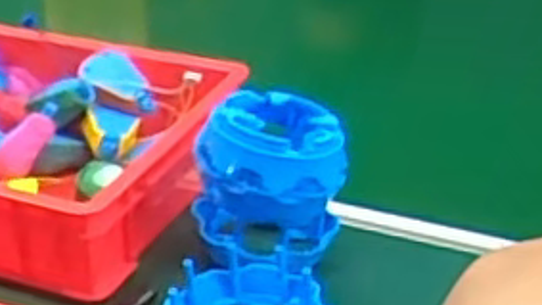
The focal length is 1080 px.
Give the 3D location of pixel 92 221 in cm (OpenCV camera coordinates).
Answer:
(-12.3, 4.7, 73.8)

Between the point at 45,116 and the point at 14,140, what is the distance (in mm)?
36

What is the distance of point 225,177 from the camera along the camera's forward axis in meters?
0.75

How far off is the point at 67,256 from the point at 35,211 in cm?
3.9

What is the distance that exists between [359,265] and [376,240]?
3.4 cm

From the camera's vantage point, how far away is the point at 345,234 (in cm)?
86.1

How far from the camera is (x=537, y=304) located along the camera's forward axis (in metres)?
0.35

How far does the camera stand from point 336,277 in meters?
0.83

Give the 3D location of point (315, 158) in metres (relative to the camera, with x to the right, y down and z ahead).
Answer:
(0.030, 0.004, 0.760)

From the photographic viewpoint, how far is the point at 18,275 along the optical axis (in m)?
0.80

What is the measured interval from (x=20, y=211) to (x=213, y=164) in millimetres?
144

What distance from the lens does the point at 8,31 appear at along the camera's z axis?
1.02 metres

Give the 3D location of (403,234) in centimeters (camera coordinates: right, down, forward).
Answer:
(10.5, 6.6, 88.6)

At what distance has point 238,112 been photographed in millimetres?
771

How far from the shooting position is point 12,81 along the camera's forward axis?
0.98m

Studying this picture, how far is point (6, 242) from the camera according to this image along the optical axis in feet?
2.60
